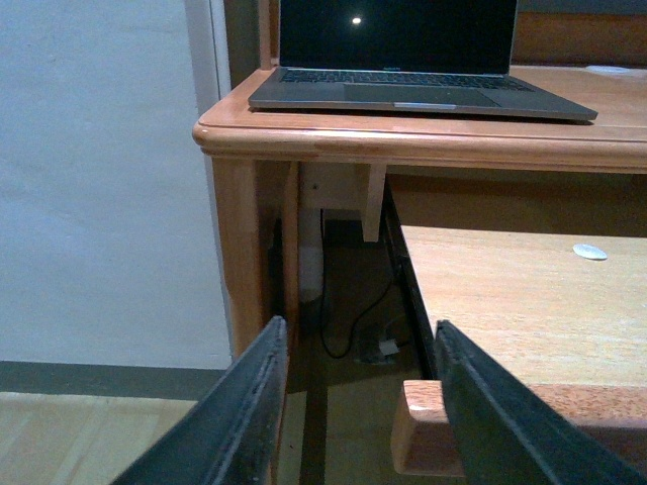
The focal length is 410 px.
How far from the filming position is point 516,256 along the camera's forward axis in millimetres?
319

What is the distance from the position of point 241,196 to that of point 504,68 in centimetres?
40.4

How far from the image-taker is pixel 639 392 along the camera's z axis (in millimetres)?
178

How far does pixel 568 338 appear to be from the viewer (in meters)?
0.24

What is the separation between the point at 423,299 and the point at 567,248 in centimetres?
15.9

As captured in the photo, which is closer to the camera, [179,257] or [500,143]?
[500,143]

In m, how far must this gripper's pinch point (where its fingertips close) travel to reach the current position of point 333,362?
1.00

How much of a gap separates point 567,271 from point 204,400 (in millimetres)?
312

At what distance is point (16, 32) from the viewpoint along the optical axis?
1.772 feet

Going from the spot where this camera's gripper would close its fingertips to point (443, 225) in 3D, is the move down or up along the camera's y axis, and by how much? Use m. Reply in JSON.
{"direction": "up", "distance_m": 0.041}

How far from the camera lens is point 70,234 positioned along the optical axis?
70.0 centimetres

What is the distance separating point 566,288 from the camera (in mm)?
285

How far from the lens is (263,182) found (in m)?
0.38

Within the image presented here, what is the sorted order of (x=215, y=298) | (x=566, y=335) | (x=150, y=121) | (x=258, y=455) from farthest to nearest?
(x=215, y=298) → (x=150, y=121) → (x=566, y=335) → (x=258, y=455)

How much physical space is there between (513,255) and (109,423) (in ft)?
3.07

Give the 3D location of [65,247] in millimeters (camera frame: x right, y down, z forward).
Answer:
(-459, -2, 713)

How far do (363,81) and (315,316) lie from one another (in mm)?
773

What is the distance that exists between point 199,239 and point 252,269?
34.8cm

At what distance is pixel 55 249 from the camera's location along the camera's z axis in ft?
2.35

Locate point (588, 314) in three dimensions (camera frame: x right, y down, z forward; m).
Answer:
(0.173, 0.043, 0.260)

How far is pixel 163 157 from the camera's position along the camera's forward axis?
632 mm

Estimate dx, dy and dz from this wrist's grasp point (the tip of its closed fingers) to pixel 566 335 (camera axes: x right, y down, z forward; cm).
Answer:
(13.8, 3.2, 14.0)

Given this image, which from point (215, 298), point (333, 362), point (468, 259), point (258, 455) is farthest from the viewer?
point (333, 362)

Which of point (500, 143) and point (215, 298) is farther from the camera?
point (215, 298)

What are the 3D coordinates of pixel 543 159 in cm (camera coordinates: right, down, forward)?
(17.5, -7.1, 31.8)

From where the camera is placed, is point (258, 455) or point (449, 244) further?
point (449, 244)

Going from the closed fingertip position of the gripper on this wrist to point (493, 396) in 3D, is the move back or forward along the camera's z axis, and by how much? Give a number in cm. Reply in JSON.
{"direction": "back", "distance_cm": 2.9}
